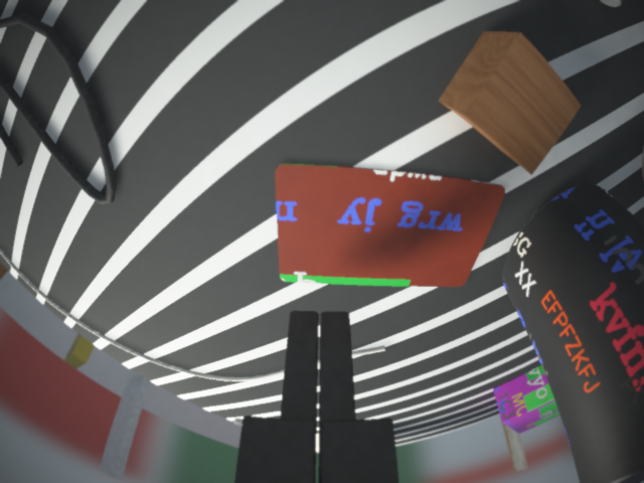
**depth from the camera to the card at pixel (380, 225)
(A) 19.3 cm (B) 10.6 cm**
B

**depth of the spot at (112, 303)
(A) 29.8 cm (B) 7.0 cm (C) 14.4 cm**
C

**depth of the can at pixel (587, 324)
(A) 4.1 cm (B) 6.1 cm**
B

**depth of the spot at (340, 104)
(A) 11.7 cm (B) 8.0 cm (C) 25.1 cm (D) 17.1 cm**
B

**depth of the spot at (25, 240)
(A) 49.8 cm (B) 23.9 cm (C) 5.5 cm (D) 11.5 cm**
D

